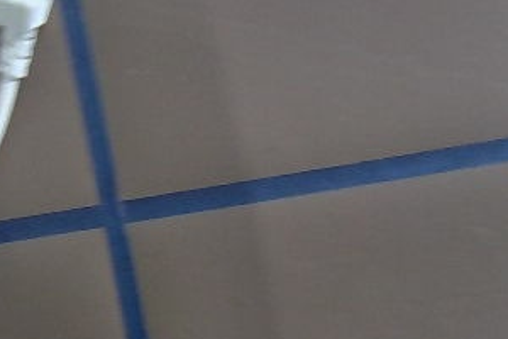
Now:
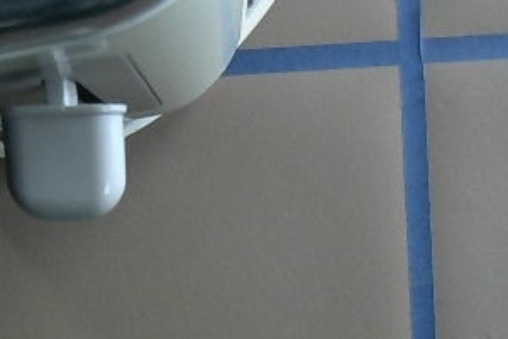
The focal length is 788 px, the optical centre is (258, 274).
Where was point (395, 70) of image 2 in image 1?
[101, 231]
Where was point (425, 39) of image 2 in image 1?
[124, 202]
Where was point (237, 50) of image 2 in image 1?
out of view
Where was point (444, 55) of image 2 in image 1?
[144, 213]
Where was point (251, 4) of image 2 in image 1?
out of view
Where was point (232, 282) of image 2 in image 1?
out of view
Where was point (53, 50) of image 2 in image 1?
out of view
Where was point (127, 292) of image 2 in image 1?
out of view
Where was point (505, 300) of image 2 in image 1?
out of view
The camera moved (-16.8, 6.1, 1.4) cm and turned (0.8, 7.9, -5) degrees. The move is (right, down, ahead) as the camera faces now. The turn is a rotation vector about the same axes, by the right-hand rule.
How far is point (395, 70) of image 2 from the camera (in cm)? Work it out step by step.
In image 1: (101, 231)
Lens distortion: small
Without the rotation = (101, 231) rotated by (-0.8, -7.9, 5) degrees = (-11, 222)
Shift in x = -11 - 395 = -406 px
Pixels from centre = -11 - 258 = -269 px
Depth = (focal length * move right - pixels from centre * move ahead) / shift = (788 * (-16.8) - (-269) * 1.4) / (-406) = (-13238.4 - (-376.6)) / (-406) = -12861.8 / (-406) = 31.7 cm
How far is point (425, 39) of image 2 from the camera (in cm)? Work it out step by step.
In image 1: (124, 202)
Lens distortion: small
Without the rotation = (124, 202) rotated by (-0.8, -7.9, 5) degrees = (16, 194)
Shift in x = 16 - 425 = -409 px
Pixels from centre = 16 - 258 = -242 px
Depth = (focal length * move right - pixels from centre * move ahead) / shift = (788 * (-16.8) - (-242) * 1.4) / (-409) = (-13238.4 - (-338.8)) / (-409) = -12899.6 / (-409) = 31.5 cm
